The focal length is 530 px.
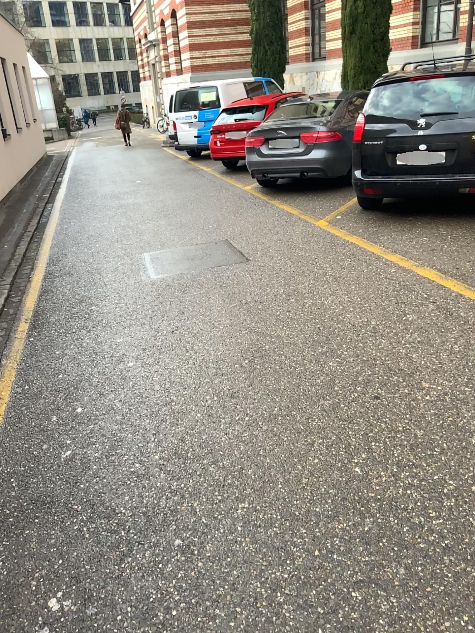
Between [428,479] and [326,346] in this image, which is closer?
[428,479]

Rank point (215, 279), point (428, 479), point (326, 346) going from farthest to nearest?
point (215, 279), point (326, 346), point (428, 479)

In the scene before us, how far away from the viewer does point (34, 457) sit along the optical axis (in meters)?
2.60

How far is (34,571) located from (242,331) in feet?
6.83

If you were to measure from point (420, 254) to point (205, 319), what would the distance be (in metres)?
2.15

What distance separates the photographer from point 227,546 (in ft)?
6.40

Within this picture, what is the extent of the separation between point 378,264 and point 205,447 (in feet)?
9.03

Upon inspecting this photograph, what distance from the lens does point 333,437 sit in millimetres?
2479

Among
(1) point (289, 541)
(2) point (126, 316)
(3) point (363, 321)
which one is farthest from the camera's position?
(2) point (126, 316)

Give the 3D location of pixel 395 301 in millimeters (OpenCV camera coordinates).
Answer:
(1176, -58, 3883)

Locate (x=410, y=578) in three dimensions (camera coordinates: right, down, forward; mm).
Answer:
(577, 891, 1742)

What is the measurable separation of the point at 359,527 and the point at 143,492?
0.91 m

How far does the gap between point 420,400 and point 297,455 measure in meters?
0.76

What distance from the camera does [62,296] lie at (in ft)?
15.4

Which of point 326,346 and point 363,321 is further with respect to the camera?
point 363,321

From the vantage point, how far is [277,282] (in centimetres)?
452

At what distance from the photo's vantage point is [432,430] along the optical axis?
8.04ft

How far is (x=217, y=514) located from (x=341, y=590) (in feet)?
1.87

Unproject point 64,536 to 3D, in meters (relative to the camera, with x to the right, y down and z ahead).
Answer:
(-0.68, 0.90, 2.09)

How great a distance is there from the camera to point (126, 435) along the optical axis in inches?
106

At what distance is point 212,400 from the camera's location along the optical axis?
2.89 metres

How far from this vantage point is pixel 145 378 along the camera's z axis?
320 centimetres
